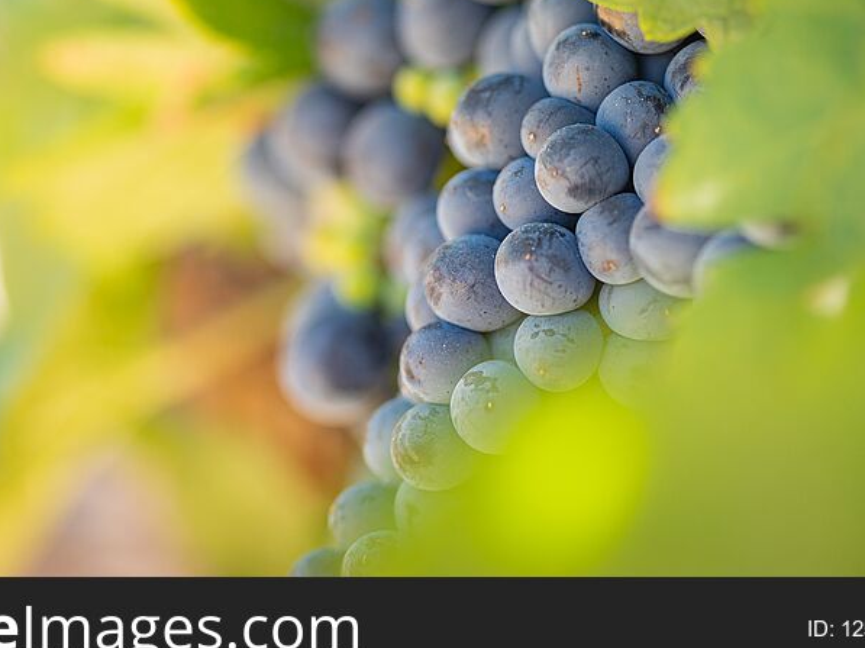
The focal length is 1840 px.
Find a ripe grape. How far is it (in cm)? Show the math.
Position in the image: (335, 364)
Endpoints: (322, 422), (347, 309)
Apparent size = √((347 - 322)² + (422 - 309)²) = 116 px
Physical size ≈ 1.5 cm
Depth = focal length × physical size / apparent size = 1840 × 1.5 / 116 = 23.8 cm
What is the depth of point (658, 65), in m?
0.188
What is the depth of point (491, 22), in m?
0.222
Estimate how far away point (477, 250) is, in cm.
19.1
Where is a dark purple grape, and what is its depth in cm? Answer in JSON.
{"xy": [360, 42], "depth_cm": 23.8}
